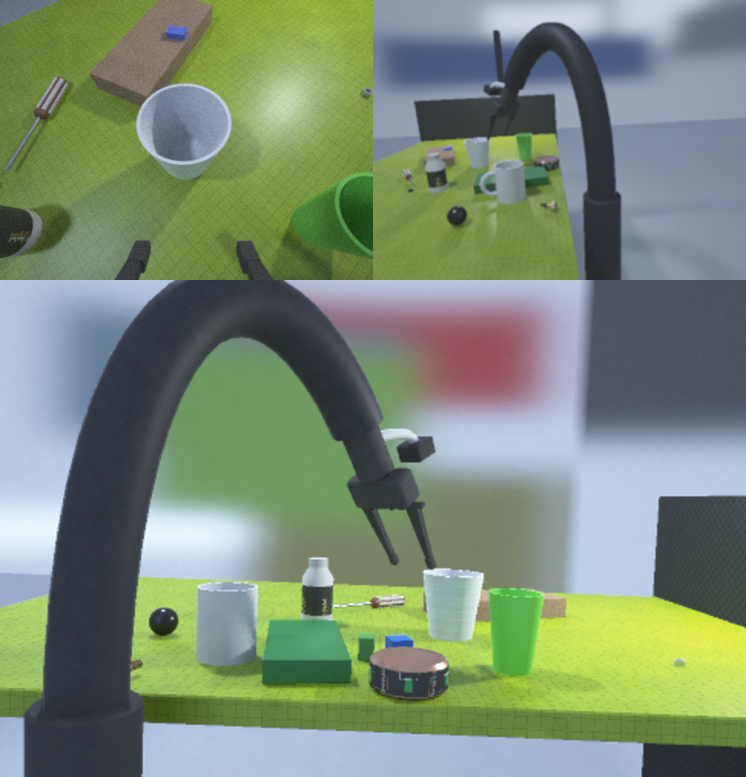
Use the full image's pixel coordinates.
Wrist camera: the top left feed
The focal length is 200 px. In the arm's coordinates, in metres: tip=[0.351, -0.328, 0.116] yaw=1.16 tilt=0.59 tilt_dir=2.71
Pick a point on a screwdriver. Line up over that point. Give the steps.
Screwdriver: at (43, 111)
Going straight down, the gripper lands at: (192, 244)
Offset right in the image ≈ -0.218 m
Offset up in the image ≈ 0.175 m
Image right, in the arm's axes = (cos(yaw), sin(yaw)) = (cos(1.16), sin(1.16)) = (0.399, 0.917)
Image up, in the arm's axes = (-sin(yaw), cos(yaw)) = (-0.917, 0.399)
Move = offset right * image right + offset up * image up = -0.218 * (0.399, 0.917) + 0.175 * (-0.917, 0.399) = (-0.247, -0.130) m
New position = tip + move = (0.351, -0.328) + (-0.247, -0.130) = (0.104, -0.458) m
Length of the move = sqrt((-0.247)^2 + (-0.130)^2) = 0.279 m
Lined up before moving (within 0.02 m)? 0.279 >= 0.02, so no
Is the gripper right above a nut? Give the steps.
Nut: at (366, 92)
Going straight down, the gripper lands at: (192, 244)
Offset right in the image ≈ 0.278 m
Offset up in the image ≈ 0.211 m
Image right, in the arm's axes = (cos(yaw), sin(yaw)) = (cos(1.16), sin(1.16)) = (0.399, 0.917)
Image up, in the arm's axes = (-sin(yaw), cos(yaw)) = (-0.917, 0.399)
Move = offset right * image right + offset up * image up = 0.278 * (0.399, 0.917) + 0.211 * (-0.917, 0.399) = (-0.083, 0.339) m
New position = tip + move = (0.351, -0.328) + (-0.083, 0.339) = (0.268, 0.011) m
Length of the move = sqrt((-0.083)^2 + 0.339^2) = 0.349 m
Lined up (within 0.02 m)? 0.349 >= 0.02, so no
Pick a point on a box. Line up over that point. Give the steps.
Box: at (152, 50)
Going straight down, the gripper lands at: (192, 244)
Offset right in the image ≈ -0.060 m
Offset up in the image ≈ 0.277 m
Image right, in the arm's axes = (cos(yaw), sin(yaw)) = (cos(1.16), sin(1.16)) = (0.399, 0.917)
Image up, in the arm's axes = (-sin(yaw), cos(yaw)) = (-0.917, 0.399)
Move = offset right * image right + offset up * image up = -0.060 * (0.399, 0.917) + 0.277 * (-0.917, 0.399) = (-0.278, 0.056) m
New position = tip + move = (0.351, -0.328) + (-0.278, 0.056) = (0.073, -0.272) m
Length of the move = sqrt((-0.278)^2 + 0.056^2) = 0.284 m
Lined up before moving (within 0.02 m)? 0.284 >= 0.02, so no
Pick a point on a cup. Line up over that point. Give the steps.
Cup: at (328, 221)
Going straight down, the gripper lands at: (192, 244)
Offset right in the image ≈ 0.112 m
Offset up in the image ≈ 0.017 m
Image right, in the arm's axes = (cos(yaw), sin(yaw)) = (cos(1.16), sin(1.16)) = (0.399, 0.917)
Image up, in the arm's axes = (-sin(yaw), cos(yaw)) = (-0.917, 0.399)
Move = offset right * image right + offset up * image up = 0.112 * (0.399, 0.917) + 0.017 * (-0.917, 0.399) = (0.029, 0.109) m
New position = tip + move = (0.351, -0.328) + (0.029, 0.109) = (0.380, -0.219) m
Length of the move = sqrt(0.029^2 + 0.109^2) = 0.113 m
Lined up before moving (within 0.02 m)? 0.113 >= 0.02, so no
